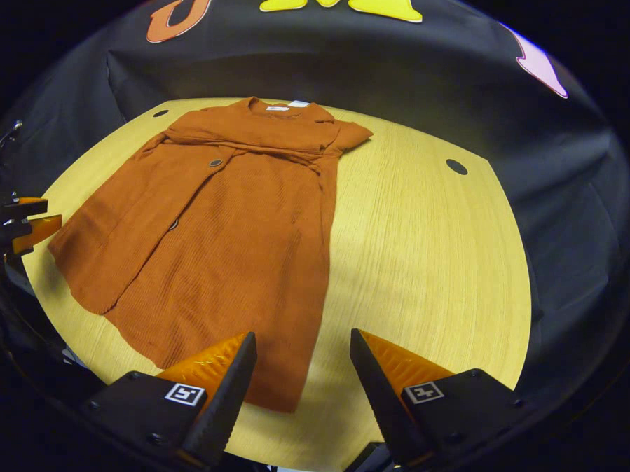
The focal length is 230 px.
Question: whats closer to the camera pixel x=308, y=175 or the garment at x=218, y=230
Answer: the garment at x=218, y=230

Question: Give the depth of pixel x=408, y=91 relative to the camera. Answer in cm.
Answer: 40.3 centimeters

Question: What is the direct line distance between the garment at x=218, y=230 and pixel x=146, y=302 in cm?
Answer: 12.3 centimeters

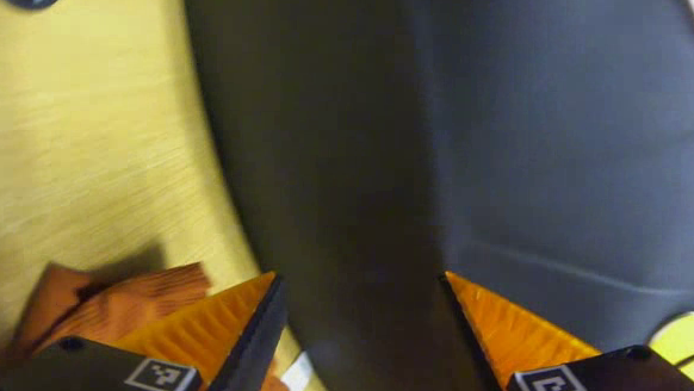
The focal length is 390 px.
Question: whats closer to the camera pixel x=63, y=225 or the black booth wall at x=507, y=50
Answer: the black booth wall at x=507, y=50

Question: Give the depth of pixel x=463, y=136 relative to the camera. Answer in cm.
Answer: 19.2 centimeters

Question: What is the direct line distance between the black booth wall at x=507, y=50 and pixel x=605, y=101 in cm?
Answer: 6.3 centimeters

